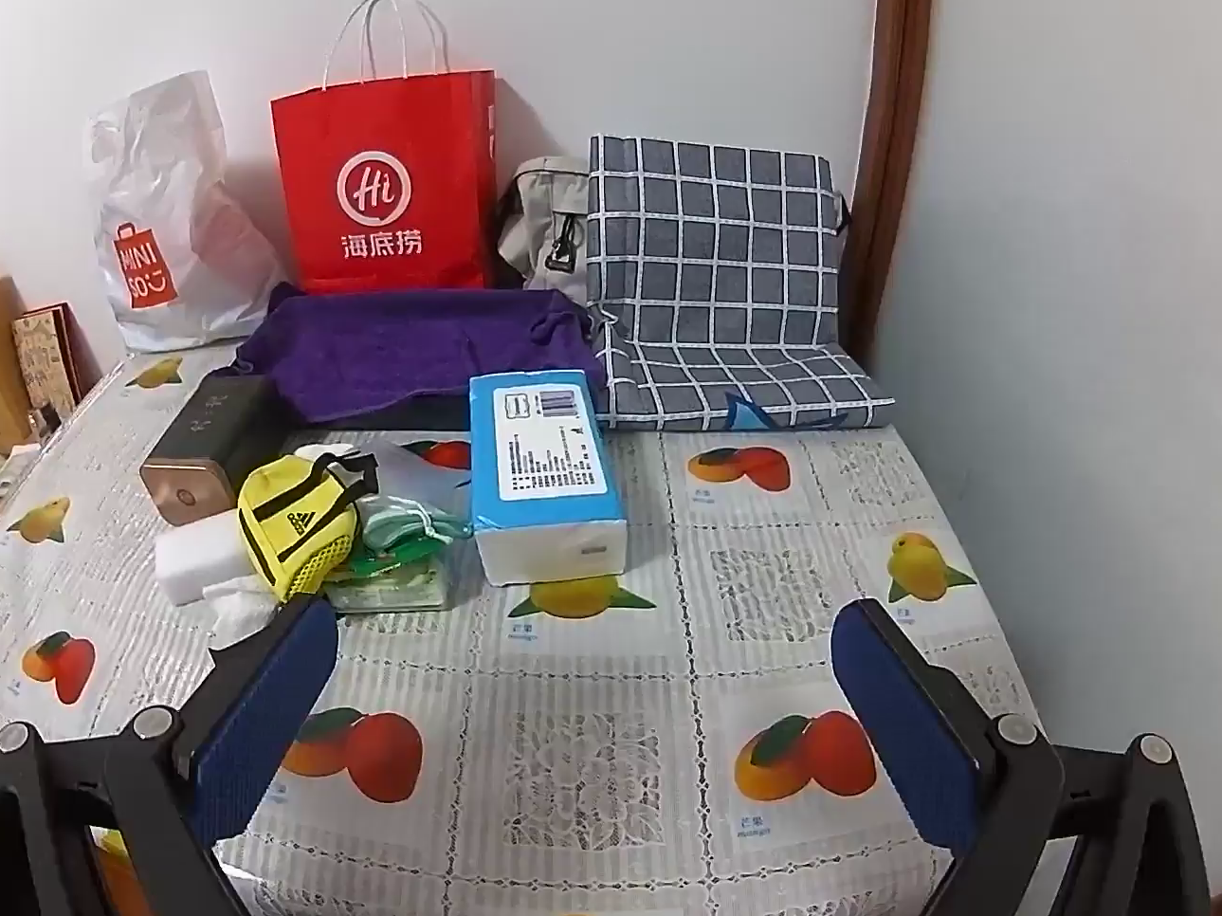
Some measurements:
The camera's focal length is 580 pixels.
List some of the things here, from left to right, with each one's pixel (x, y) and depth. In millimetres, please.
- white plastic bag: [182, 264]; 497 mm
- dark brown box: [228, 428]; 374 mm
- yellow adidas pouch: [299, 519]; 331 mm
- purple towel: [337, 356]; 565 mm
- green plastic packet: [364, 562]; 317 mm
- beige bag: [544, 208]; 585 mm
- blue and white box: [546, 503]; 334 mm
- gray checkered cloth: [713, 270]; 555 mm

